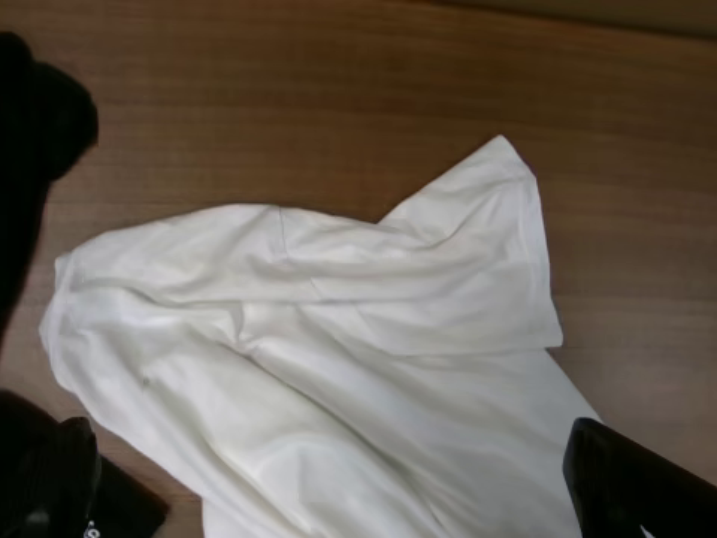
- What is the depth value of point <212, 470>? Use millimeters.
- About 319 mm.
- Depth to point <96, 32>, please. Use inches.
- About 13.4 in.
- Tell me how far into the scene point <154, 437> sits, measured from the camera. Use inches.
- About 12.5 in.
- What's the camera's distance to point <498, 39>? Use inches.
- About 15.7 in.
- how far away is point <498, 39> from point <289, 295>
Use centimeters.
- About 26.8 cm.
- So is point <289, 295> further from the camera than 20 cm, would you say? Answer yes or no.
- Yes.
